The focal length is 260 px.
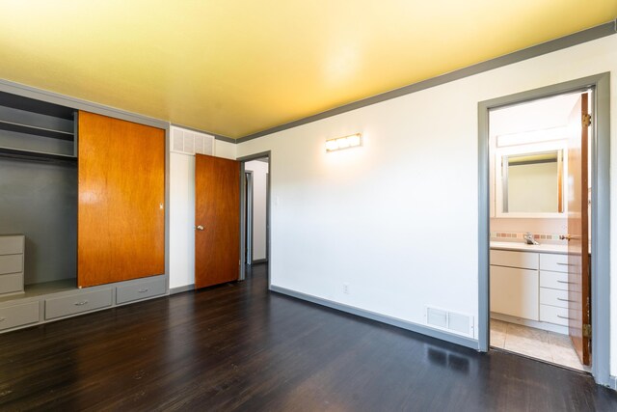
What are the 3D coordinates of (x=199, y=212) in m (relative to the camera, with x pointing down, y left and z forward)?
(0.11, 1.80, 4.23)

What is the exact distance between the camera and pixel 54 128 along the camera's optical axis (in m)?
3.36

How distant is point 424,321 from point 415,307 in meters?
0.15

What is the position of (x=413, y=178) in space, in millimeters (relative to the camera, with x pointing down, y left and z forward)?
(-285, -1104, 2719)

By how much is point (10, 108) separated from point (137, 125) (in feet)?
4.16

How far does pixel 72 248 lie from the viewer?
141 inches

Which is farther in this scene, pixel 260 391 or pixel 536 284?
pixel 536 284

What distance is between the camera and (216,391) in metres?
1.82

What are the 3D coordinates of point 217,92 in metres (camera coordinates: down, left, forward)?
(-1.29, 1.03, 2.91)

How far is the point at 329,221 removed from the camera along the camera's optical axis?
3.47 meters

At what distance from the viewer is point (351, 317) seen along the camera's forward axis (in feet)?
10.2

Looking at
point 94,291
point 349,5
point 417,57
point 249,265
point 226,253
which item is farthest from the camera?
point 249,265

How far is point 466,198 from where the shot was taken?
2.39 metres

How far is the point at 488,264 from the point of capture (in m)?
2.30

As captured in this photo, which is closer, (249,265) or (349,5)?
(349,5)

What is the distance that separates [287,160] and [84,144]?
2.58 m

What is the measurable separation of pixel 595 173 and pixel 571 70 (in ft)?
2.62

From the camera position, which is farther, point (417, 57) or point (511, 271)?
point (511, 271)

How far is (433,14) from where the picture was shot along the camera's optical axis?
175 centimetres

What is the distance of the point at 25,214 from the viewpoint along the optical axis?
321 cm

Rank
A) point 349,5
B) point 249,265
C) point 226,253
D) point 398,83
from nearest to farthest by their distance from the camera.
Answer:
point 349,5
point 398,83
point 226,253
point 249,265

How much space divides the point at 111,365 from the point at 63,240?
2.36 metres

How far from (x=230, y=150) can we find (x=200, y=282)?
2.40m
